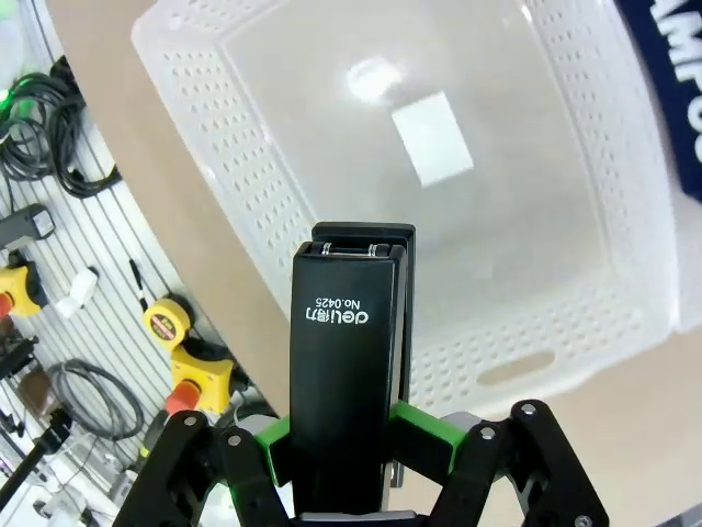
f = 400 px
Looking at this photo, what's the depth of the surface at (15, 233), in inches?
17.2

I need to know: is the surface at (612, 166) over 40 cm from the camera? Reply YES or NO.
NO

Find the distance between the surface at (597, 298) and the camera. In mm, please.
241

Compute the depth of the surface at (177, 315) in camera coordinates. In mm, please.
453

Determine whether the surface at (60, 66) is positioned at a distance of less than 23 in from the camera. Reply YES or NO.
YES

